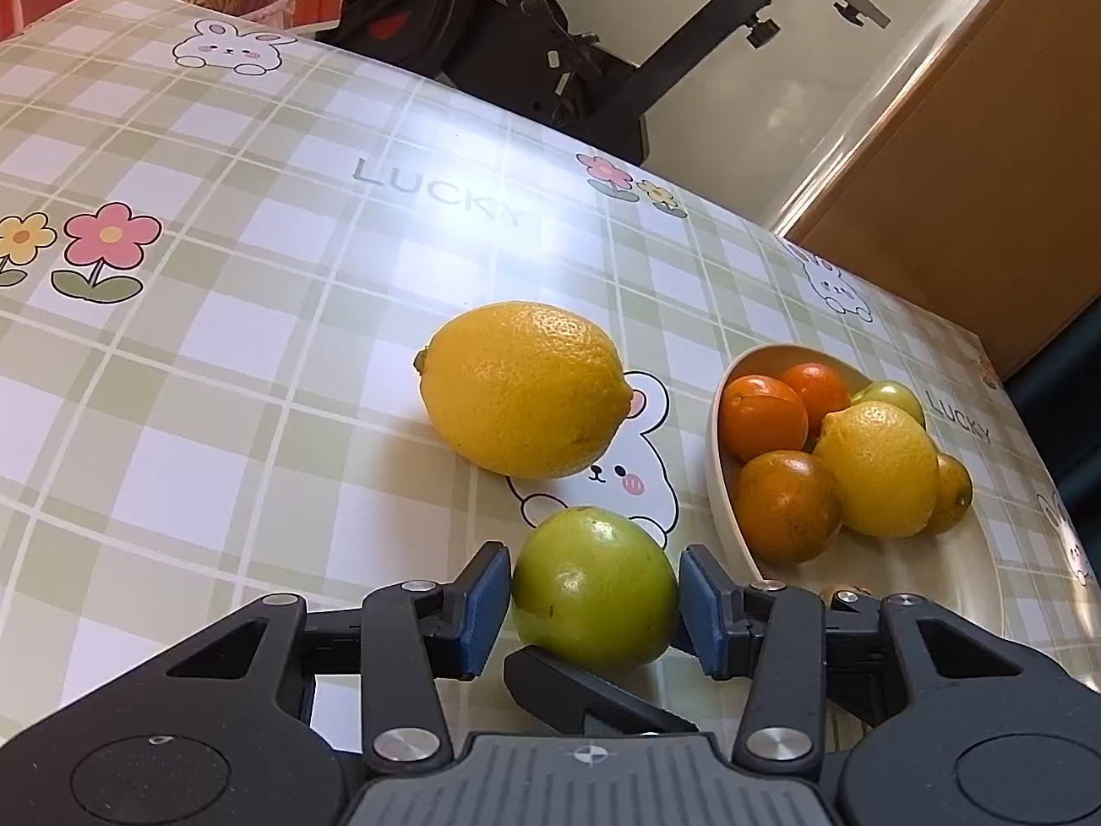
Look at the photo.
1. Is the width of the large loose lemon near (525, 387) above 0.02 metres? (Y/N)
Y
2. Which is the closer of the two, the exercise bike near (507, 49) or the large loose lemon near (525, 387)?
the large loose lemon
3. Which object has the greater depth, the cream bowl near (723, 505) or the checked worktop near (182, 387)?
the cream bowl
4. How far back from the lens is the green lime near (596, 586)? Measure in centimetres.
13.2 centimetres
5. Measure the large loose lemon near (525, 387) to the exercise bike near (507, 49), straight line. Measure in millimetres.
972 millimetres
